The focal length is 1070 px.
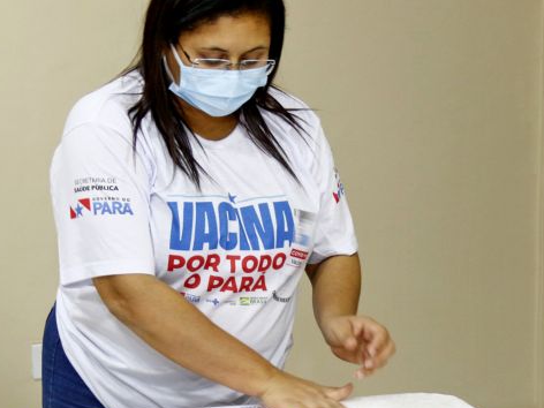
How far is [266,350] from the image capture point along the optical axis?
159cm

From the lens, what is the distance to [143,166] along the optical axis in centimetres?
147

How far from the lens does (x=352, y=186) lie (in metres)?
3.30

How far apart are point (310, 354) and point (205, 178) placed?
1868 millimetres

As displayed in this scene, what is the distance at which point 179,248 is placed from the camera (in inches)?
57.5

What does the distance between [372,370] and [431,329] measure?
6.37 ft

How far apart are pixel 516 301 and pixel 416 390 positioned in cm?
44

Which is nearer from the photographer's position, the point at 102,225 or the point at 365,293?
the point at 102,225

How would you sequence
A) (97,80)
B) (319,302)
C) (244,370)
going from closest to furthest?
(244,370), (319,302), (97,80)

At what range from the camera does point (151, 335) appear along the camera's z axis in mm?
1445

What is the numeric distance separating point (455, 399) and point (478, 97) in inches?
81.3

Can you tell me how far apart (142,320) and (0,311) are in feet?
5.68

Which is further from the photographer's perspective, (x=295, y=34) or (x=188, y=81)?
(x=295, y=34)

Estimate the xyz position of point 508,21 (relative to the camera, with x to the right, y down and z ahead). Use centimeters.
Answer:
(73, -56, 335)

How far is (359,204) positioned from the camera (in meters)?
3.31

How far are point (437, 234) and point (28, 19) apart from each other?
1405 millimetres

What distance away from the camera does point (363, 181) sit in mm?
3304

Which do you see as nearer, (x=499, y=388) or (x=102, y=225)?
(x=102, y=225)

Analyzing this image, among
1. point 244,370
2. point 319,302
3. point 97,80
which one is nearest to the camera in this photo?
point 244,370

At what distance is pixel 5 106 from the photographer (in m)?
2.98

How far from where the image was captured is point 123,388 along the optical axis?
156 centimetres

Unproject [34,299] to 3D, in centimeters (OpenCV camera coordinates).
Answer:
(-69, 28, 307)

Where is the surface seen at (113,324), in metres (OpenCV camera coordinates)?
(-0.23, 0.18, 1.55)
